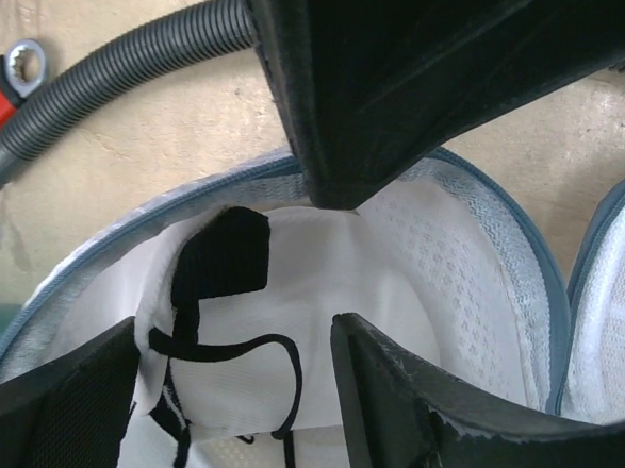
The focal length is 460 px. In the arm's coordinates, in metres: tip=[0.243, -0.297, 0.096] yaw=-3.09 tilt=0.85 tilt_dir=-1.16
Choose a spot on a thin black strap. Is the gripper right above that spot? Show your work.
Thin black strap: at (165, 345)
Where the gripper would land: (283, 306)
Offset right in the picture ≈ -0.011 m
Offset up in the picture ≈ 0.000 m
Picture right, in the arm's axes = (cos(yaw), sin(yaw)) = (cos(-3.09), sin(-3.09)) = (-0.999, -0.052)
Picture up, in the arm's axes = (-sin(yaw), cos(yaw)) = (0.052, -0.999)
Move = offset right × picture right + offset up × picture up = -0.011 × (-0.999, -0.052) + 0.000 × (0.052, -0.999) = (0.011, 0.001) m
Target = tip + move = (0.243, -0.297) + (0.011, 0.001) = (0.254, -0.296) m
Distance to move = √(0.011² + 0.001²) = 0.011 m
Lined up (within 0.02 m)? 0.011 < 0.02, so yes
